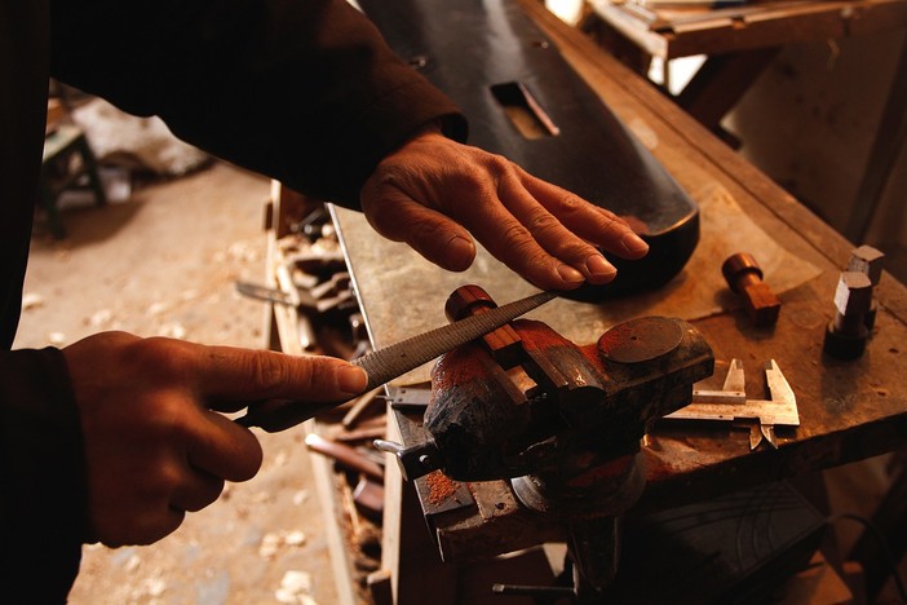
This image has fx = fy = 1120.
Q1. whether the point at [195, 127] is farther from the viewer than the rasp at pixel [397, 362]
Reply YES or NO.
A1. YES

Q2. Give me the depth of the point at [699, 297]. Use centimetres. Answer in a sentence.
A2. The distance between the lens and the point at [699, 297] is 98.3 centimetres.

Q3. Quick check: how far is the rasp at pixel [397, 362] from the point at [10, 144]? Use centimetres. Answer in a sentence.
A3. The distance separating the rasp at pixel [397, 362] and the point at [10, 144] is roughly 31.0 centimetres.

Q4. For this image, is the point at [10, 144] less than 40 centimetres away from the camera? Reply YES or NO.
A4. NO

